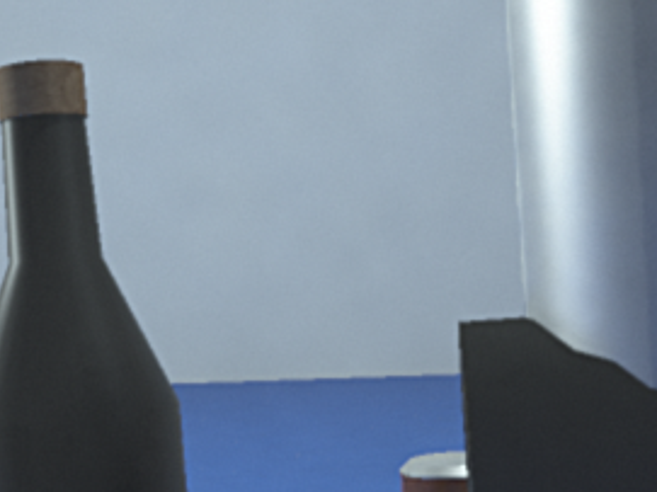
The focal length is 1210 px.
**how about pixel (536, 161), is it farther than 16cm from the camera**
yes

**Camera distance of pixel (568, 328)? A rough figure will do.**
In camera coordinates, pixel (568, 328) has a depth of 30cm.

**Which one's nearer, pixel (347, 422) or pixel (604, 473)?**
Checking pixel (347, 422) against pixel (604, 473), the one with less depth is pixel (604, 473).

